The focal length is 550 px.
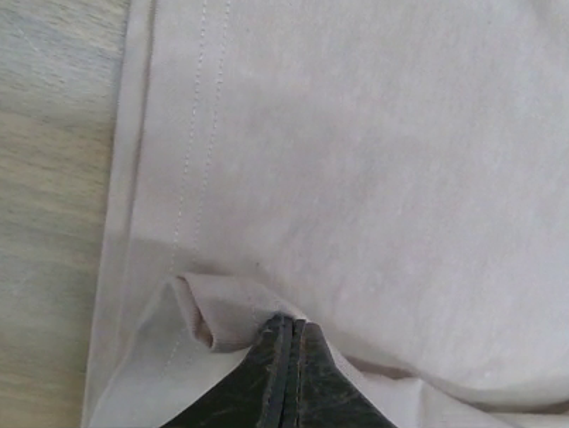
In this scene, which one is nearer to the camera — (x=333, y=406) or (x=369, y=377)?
(x=333, y=406)

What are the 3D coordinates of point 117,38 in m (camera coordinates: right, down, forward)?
(-0.049, -0.051, 0.172)

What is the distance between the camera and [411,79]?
0.630 feet

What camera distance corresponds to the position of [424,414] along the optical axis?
209 mm

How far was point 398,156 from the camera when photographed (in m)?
0.195

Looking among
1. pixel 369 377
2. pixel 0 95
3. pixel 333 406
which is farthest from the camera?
pixel 369 377

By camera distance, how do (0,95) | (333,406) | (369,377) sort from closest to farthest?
(333,406)
(0,95)
(369,377)

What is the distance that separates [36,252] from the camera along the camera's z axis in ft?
0.577

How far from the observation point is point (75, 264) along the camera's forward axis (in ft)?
0.587

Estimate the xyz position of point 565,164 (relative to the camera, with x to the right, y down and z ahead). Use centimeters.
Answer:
(10.9, -1.9, 20.9)

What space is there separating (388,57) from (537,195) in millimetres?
79

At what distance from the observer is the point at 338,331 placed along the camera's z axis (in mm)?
200

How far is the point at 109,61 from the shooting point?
0.172m

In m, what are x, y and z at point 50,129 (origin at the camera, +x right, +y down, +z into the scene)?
(-0.070, -0.025, 0.172)

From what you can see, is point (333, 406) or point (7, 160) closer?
point (333, 406)

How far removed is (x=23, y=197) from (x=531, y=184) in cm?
17.7

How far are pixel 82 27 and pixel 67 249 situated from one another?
0.066m

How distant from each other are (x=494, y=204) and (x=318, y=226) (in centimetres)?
6.9

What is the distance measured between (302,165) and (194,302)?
0.058 meters

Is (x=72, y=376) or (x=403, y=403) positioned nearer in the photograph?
(x=72, y=376)

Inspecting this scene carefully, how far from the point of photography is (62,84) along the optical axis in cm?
17.1

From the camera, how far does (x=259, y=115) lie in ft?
0.601
